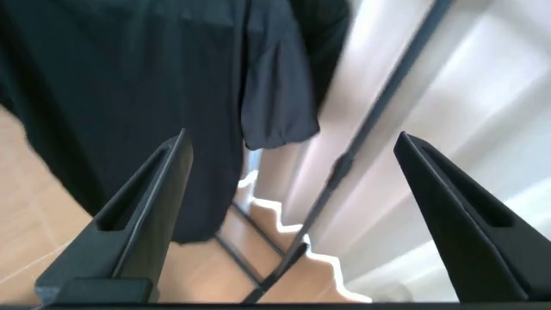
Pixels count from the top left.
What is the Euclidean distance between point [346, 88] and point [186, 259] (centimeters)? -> 93.9 cm.
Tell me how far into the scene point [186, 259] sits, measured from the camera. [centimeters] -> 115.1 cm.
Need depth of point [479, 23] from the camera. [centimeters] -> 41.7 cm.
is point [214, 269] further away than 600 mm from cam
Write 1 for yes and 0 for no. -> 1
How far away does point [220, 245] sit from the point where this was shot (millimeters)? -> 1203 mm.
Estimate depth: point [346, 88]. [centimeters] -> 66.4 cm.
